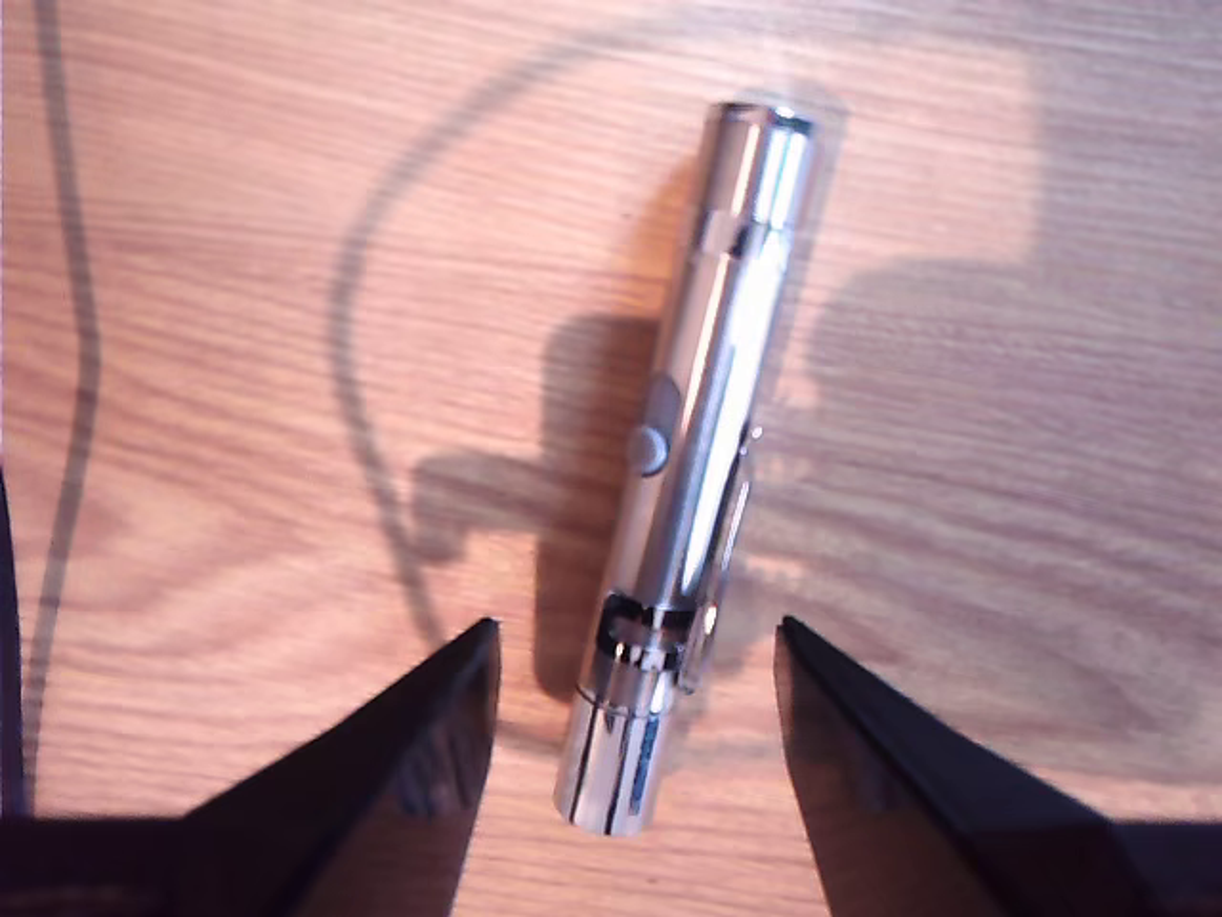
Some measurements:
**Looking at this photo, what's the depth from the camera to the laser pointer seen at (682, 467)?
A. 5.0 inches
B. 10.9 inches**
A. 5.0 inches

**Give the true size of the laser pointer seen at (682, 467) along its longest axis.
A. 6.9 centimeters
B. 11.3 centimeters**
B. 11.3 centimeters

